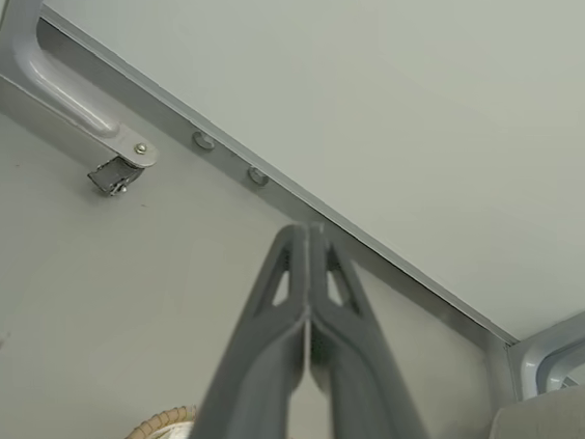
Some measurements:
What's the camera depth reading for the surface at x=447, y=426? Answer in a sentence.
Measured from the camera, the surface at x=447, y=426 is 79.5 centimetres away.

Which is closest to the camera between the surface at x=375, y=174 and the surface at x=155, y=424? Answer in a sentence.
The nearer to the camera, of the surface at x=375, y=174 and the surface at x=155, y=424, is the surface at x=155, y=424.

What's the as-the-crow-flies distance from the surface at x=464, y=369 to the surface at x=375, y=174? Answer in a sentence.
Measured point to point, the surface at x=464, y=369 and the surface at x=375, y=174 are 41.9 centimetres apart.

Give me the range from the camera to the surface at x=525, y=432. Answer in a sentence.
The surface at x=525, y=432 lies at roughly 62.1 centimetres from the camera.

